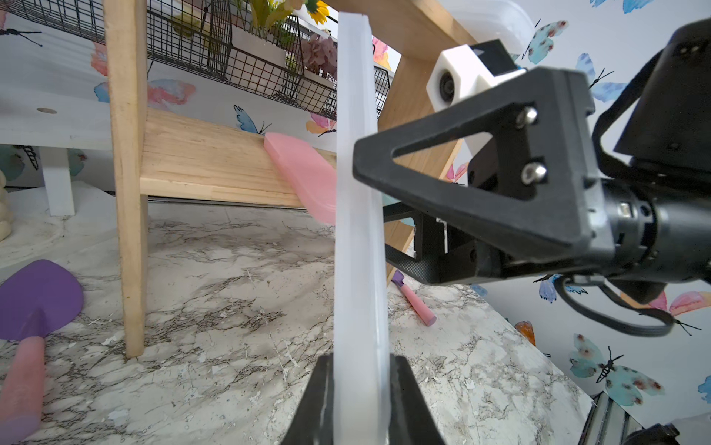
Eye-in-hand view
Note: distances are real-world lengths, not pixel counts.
The vector from point (564,141) to point (223,272) has a length of 0.471 m.
Depth comparison of point (223,272) and point (564,141): the farther is point (223,272).
Point (571,113) has a depth from the camera of 0.081 m.
From the viewpoint of this photo, point (630,53) is 0.525 m away.
